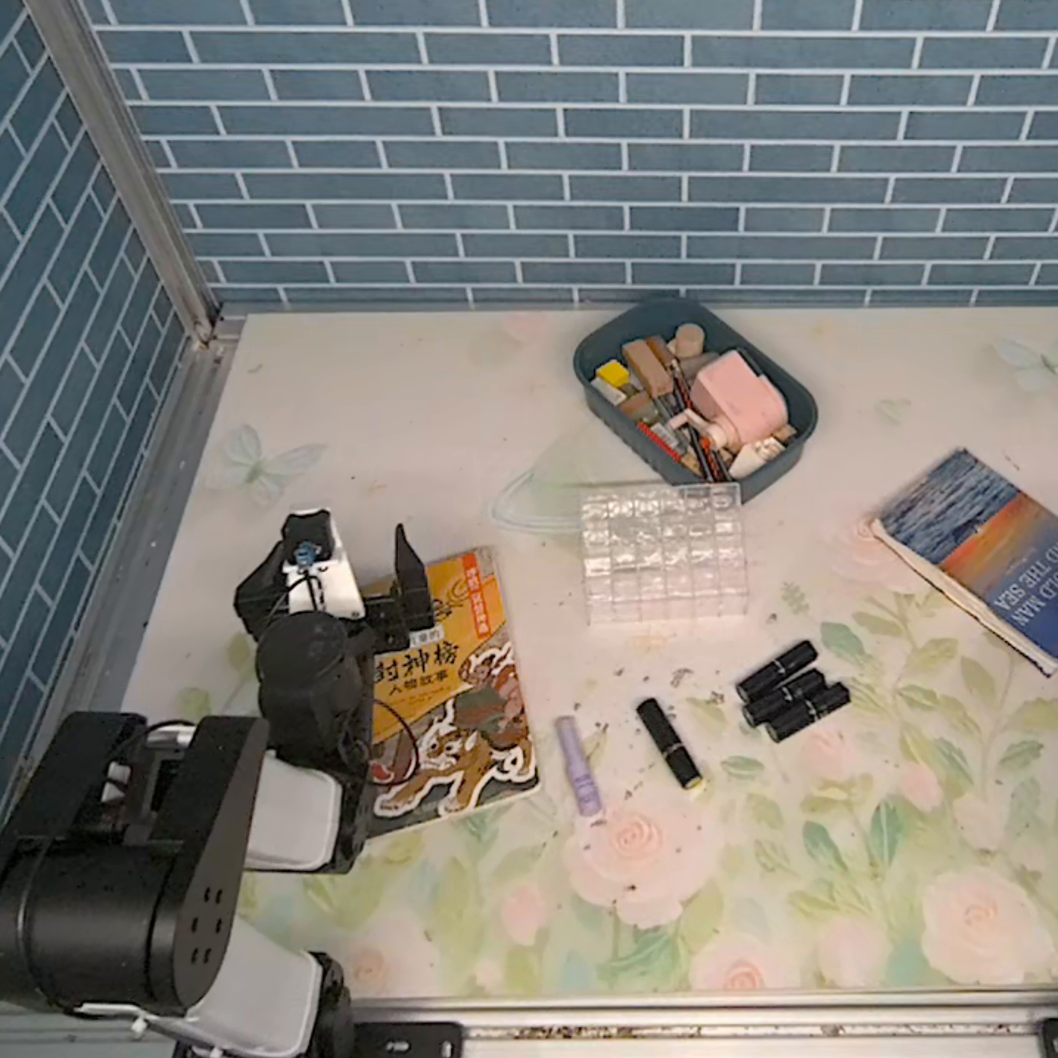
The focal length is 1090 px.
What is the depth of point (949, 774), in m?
0.900
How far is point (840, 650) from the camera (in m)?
0.970
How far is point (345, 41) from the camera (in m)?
1.011
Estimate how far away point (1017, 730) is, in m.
0.927
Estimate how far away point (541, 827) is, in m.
0.869
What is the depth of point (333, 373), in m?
1.186
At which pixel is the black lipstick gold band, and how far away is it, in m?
(684, 765), 0.891 m
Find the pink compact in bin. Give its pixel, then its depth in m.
(728, 391), 1.068 m
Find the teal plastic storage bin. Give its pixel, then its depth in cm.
(681, 385), 111.9 cm
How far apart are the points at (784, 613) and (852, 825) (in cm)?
19.6
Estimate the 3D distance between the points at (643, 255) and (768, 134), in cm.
20.9
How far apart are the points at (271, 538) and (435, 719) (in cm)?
27.4
